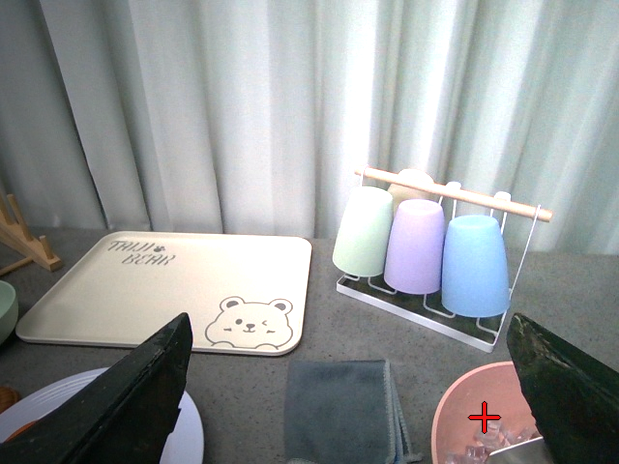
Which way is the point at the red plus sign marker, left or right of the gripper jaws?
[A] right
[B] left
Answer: A
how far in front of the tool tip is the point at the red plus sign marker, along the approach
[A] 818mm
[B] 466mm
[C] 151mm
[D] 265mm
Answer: C
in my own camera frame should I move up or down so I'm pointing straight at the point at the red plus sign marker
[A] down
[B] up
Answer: A
